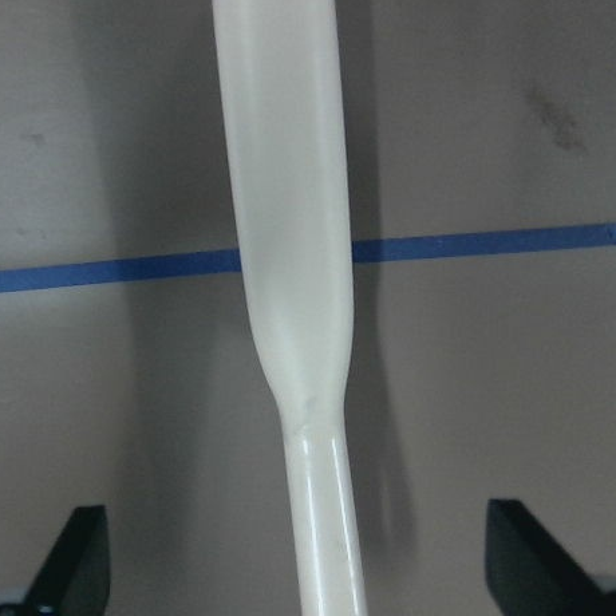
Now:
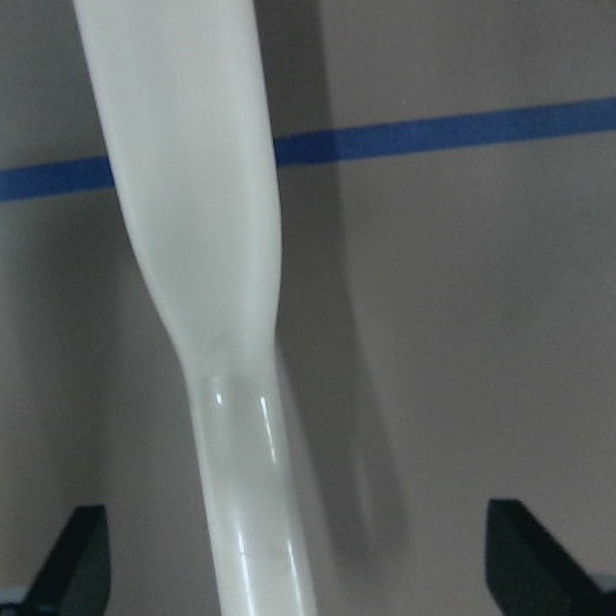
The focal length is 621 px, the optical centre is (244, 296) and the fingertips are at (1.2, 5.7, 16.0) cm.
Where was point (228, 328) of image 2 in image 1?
[315, 394]
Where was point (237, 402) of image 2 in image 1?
[318, 443]
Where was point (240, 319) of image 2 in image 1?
[323, 388]
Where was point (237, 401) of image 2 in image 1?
[318, 442]
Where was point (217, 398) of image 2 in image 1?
[304, 440]
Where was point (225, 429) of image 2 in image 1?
[308, 461]
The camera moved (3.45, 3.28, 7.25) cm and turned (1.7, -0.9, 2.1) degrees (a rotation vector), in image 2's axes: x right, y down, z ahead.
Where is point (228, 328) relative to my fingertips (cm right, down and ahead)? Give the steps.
Match in image 1: (315, 394)
Lens distortion: small
Corrected for the turn = (315, 394) rotated by (-1.7, 0.9, -2.1) degrees = (329, 410)
Parallax in x = 329 - 228 = 101 px
Pixels from centre = 329 - 244 = 85 px
Depth = (focal length * move right - pixels from centre * move ahead) / parallax = (621 * 3.45 - 85 * 7.25) / 101 = (2142.45 - 616.25) / 101 = 1526.2 / 101 = 15.1 cm
Right of the camera = (x - centre x) * depth / focal length = (228 - 244) * 15.1 / 621 = -0.4 cm
Down from the camera = (y - centre y) * depth / focal length = (328 - 296) * 15.1 / 621 = 0.8 cm
Offset = (right, down, depth) - fingertips = (-0.4, 0.8, 15.1) - (1.2, 5.7, 16.0) = (-1.6, -4.9, -0.9) cm
Would the fingertips close on that exact spot? no
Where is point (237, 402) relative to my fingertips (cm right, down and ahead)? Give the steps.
Match in image 1: (318, 443)
Lens distortion: small
Corrected for the turn = (318, 443) rotated by (-1.7, 0.9, -2.1) degrees = (334, 460)
Parallax in x = 334 - 237 = 97 px
Pixels from centre = 334 - 244 = 90 px
Depth = (focal length * move right - pixels from centre * move ahead) / parallax = (621 * 3.45 - 90 * 7.25) / 97 = (2142.45 - 652.5) / 97 = 1489.95 / 97 = 15.4 cm
Right of the camera = (x - centre x) * depth / focal length = (237 - 244) * 15.4 / 621 = -0.2 cm
Down from the camera = (y - centre y) * depth / focal length = (402 - 296) * 15.4 / 621 = 2.6 cm
Offset = (right, down, depth) - fingertips = (-0.2, 2.6, 15.4) - (1.2, 5.7, 16.0) = (-1.4, -3.1, -0.6) cm
Would the fingertips close on that exact spot? no
